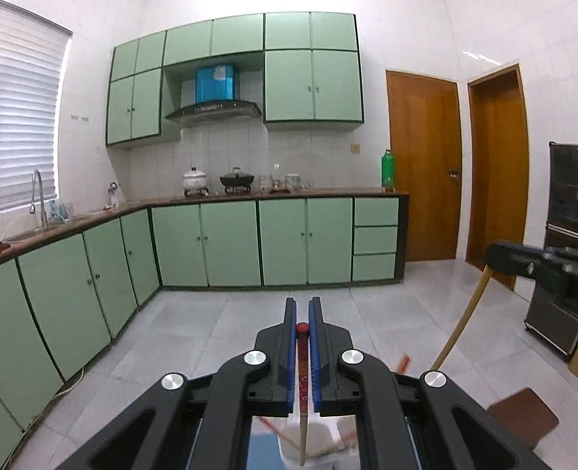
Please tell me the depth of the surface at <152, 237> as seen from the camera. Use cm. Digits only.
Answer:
206.9
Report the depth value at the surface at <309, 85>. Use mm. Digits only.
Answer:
1861
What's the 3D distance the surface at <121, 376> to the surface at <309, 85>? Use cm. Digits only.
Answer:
234.0
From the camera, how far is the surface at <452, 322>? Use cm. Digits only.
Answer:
148.7
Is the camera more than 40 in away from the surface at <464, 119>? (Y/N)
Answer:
Y
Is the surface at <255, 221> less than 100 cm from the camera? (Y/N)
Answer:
N
